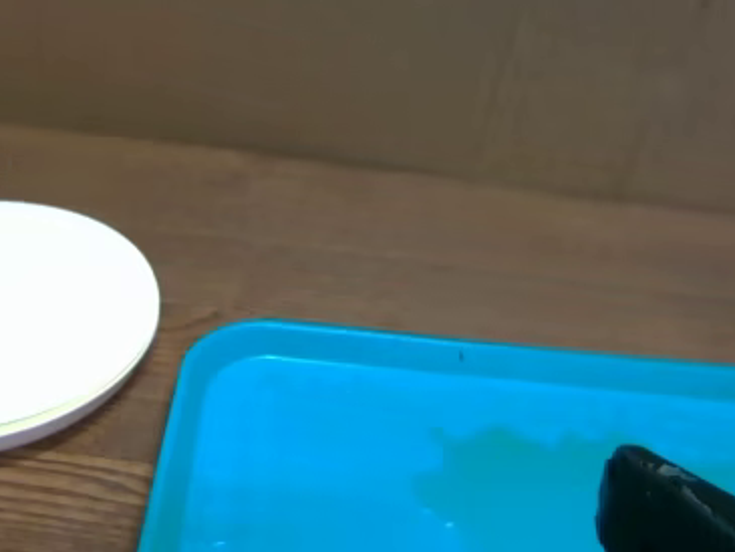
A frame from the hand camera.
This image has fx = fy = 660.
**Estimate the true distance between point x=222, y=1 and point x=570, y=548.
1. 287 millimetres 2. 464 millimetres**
2

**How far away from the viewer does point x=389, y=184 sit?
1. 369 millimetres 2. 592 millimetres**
2

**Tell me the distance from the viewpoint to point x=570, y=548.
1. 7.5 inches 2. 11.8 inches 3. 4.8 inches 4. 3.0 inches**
2

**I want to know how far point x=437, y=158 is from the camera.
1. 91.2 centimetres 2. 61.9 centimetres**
2

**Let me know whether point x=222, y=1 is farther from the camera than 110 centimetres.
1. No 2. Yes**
1

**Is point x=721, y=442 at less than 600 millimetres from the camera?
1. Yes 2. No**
1

